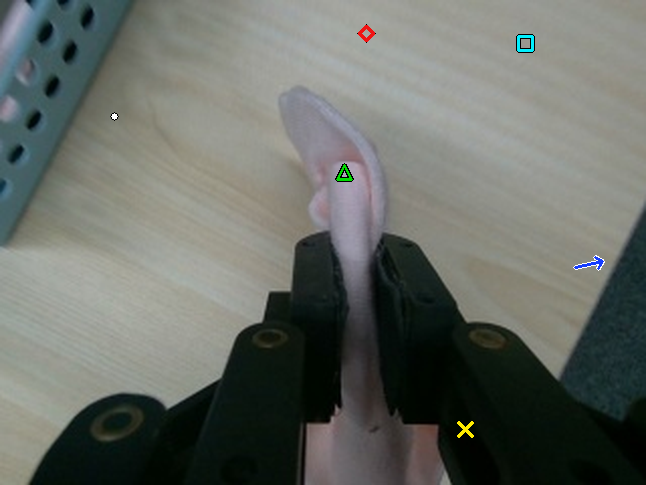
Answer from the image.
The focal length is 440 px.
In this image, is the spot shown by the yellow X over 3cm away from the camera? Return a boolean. true
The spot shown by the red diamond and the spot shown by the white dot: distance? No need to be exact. The distance is about 12cm.
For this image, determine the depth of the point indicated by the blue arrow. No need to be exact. Its depth is about 19cm.
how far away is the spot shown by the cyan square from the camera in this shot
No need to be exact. 19cm, roughly.
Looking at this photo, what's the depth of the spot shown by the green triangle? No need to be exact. 12cm, roughly.
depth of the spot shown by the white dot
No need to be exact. Estimated at 19cm.
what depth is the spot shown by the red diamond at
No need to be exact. 19cm, roughly.
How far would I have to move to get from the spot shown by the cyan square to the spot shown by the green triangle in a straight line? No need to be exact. Roughly 13cm.
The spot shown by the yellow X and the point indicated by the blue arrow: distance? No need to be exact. Estimated: 16cm.
